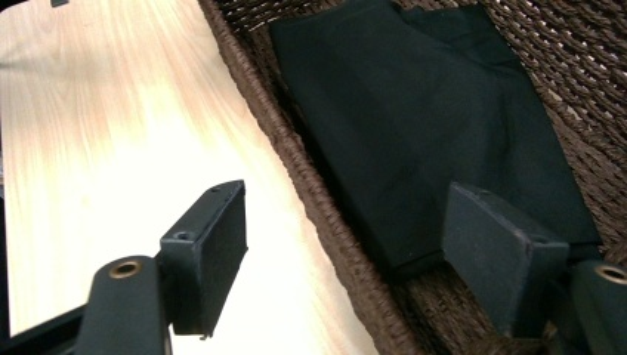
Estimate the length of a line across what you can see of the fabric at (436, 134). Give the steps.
Physical size ≈ 18.3 cm
Endpoints: (332, 180), (534, 92)
Apparent size = √((534 − 332)² + (180 − 92)²) = 220 px
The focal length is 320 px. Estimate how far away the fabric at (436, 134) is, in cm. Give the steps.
Distance = focal length × physical size / apparent size = 320 × 18.3 / 220 = 26.6 cm
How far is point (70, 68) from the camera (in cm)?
38.0
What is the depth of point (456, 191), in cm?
9.3
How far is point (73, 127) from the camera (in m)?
0.337
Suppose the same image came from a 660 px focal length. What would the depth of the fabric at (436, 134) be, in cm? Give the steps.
Distance = focal length × physical size / apparent size = 660 × 18.3 / 220 = 54.9 cm
